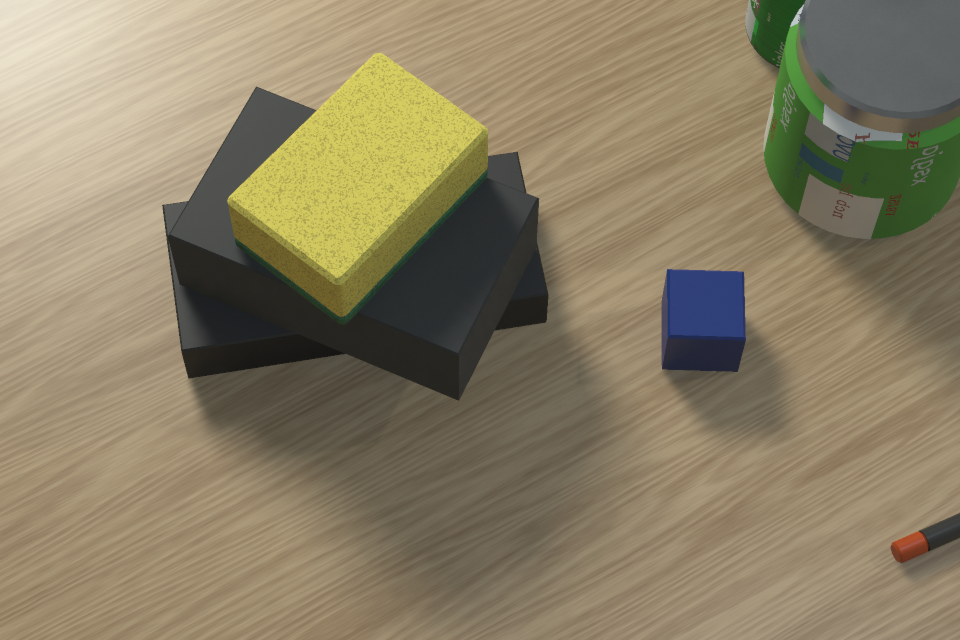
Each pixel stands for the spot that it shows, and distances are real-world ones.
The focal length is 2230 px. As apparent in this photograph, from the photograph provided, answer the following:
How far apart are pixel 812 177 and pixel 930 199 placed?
2.11 inches

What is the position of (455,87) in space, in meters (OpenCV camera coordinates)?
(-0.011, -0.107, 1.024)

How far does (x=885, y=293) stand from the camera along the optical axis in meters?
0.978

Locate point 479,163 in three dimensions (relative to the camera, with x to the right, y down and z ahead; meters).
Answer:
(0.000, -0.063, 0.901)

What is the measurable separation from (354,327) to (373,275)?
3.3 cm

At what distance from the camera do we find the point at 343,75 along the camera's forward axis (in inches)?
40.43

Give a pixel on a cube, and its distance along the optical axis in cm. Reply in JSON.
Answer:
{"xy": [703, 320], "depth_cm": 93.5}

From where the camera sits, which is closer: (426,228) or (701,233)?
(426,228)

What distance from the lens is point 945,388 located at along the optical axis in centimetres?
95.7

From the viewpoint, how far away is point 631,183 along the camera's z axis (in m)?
1.002

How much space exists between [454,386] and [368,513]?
67 mm

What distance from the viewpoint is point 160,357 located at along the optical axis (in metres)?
0.962

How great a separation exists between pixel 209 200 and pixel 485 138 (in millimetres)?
118

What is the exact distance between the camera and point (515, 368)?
0.960 meters

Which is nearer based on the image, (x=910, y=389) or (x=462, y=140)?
(x=462, y=140)

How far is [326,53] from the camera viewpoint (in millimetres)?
1032

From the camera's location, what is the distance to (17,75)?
102.6 centimetres

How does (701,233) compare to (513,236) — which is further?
(701,233)
